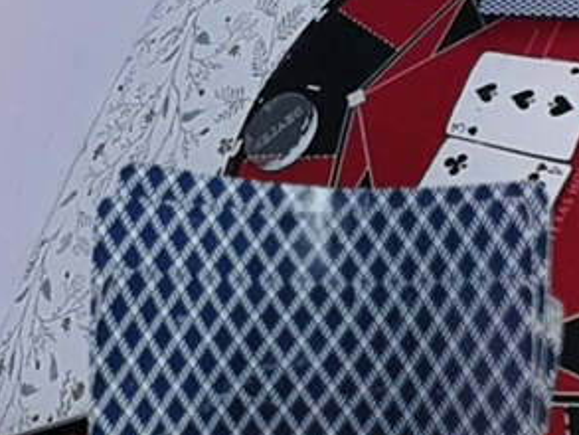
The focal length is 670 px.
> The point at (172,68) is how far from the camera? (Unit: cm)
64.1 centimeters
> What's the camera depth reading for the point at (514,133)? (Unit: cm)
35.7 centimeters
> In this picture, how far from the camera is the point at (103,161)? (Unit: cm)
64.3 centimeters
> What distance separates the point at (463,2) from the camera? (Unit: cm)
42.8 centimeters
